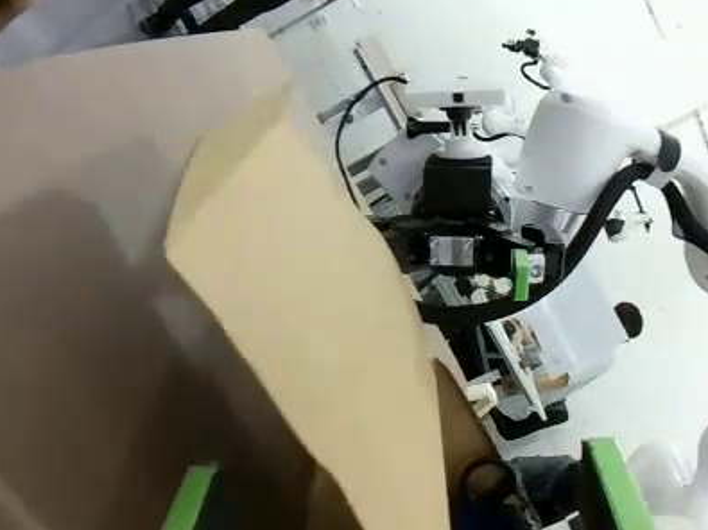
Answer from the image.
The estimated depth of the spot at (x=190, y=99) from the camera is 457mm.
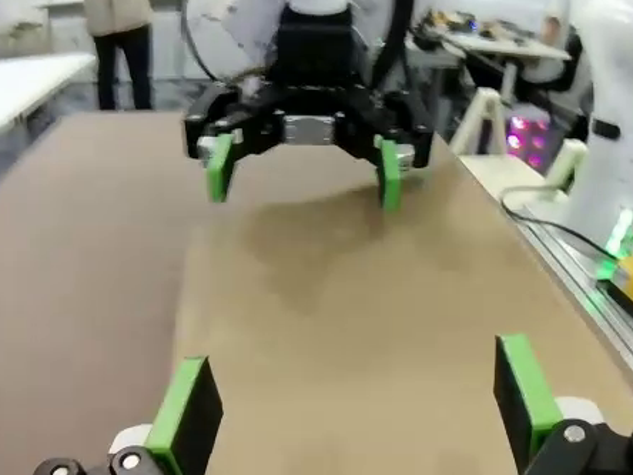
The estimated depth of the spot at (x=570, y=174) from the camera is 924mm.
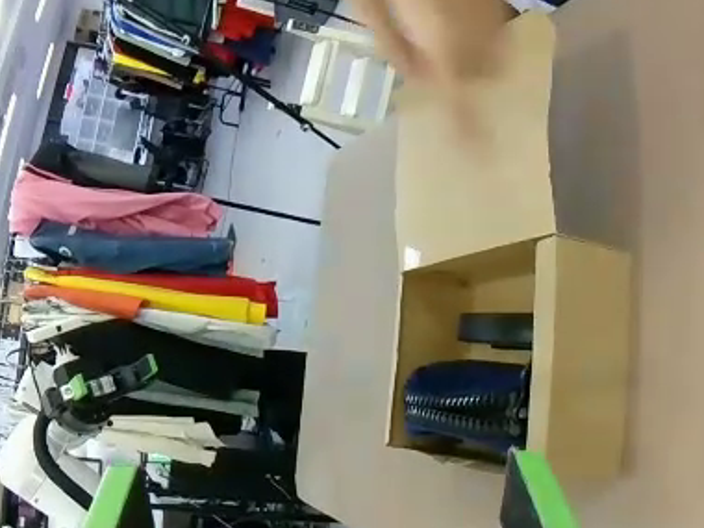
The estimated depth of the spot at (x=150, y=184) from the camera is 2235mm.
